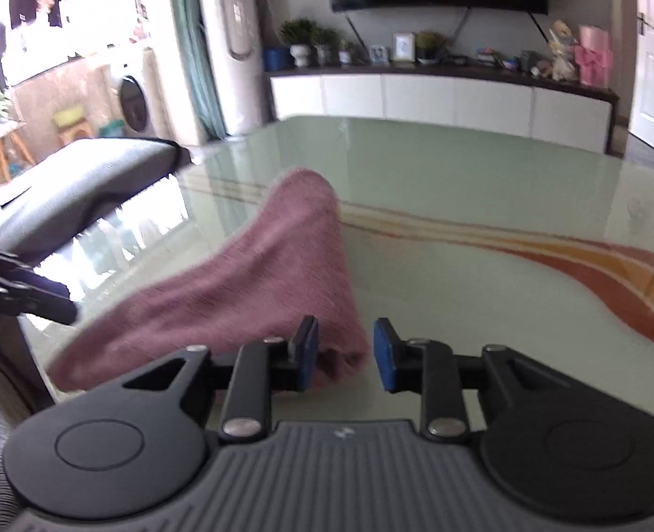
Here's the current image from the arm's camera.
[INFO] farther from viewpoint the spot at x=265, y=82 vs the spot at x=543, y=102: the spot at x=265, y=82
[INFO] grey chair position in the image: x=88, y=187
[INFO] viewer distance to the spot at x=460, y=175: 0.398 meters
